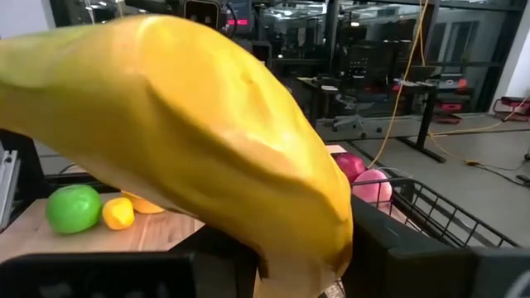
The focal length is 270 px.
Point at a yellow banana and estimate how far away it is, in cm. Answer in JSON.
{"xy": [135, 91], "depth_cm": 5.3}
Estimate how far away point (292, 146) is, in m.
0.064
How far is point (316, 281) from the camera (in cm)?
7.9
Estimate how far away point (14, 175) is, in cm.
48.9
